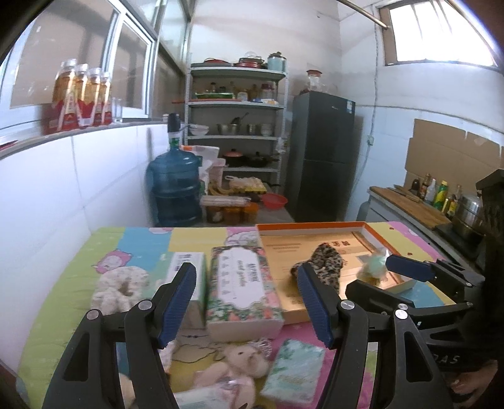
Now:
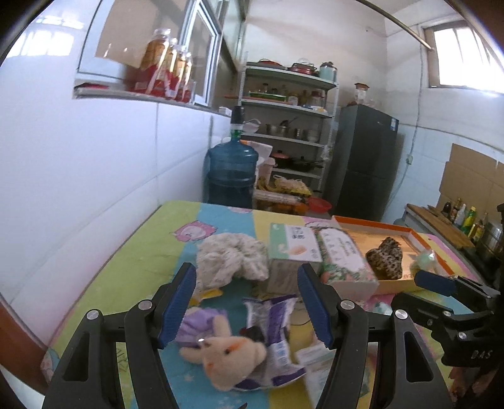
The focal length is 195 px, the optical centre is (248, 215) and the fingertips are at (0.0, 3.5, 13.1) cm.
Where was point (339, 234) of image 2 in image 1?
[243, 255]
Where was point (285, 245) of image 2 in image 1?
[162, 281]
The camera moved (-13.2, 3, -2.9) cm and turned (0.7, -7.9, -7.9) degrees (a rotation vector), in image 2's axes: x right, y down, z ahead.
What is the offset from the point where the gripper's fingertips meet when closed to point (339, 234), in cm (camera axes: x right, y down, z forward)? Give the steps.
Match in image 1: (243, 255)
Lens distortion: too large to triangulate
Depth ≈ 30.6 cm
Right of the camera ≈ 15.5 cm
Down from the camera ≈ 3.3 cm
From the fingertips = (right, down, depth) - fingertips = (15.5, 3.3, 30.6) - (0.0, 3.5, 13.1) = (15.5, -0.2, 17.5) cm
Is that point where the fingertips would close? no
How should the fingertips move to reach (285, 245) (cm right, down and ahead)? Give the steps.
Match in image 1: (162, 281)
Lens distortion: too large to triangulate
Depth ≈ 25.1 cm
Right of the camera ≈ 4.9 cm
Down from the camera ≈ 4.0 cm
From the fingertips = (right, down, depth) - fingertips = (4.9, 4.0, 25.1) - (0.0, 3.5, 13.1) = (4.9, 0.5, 12.0) cm
Is that point where the fingertips would close? no
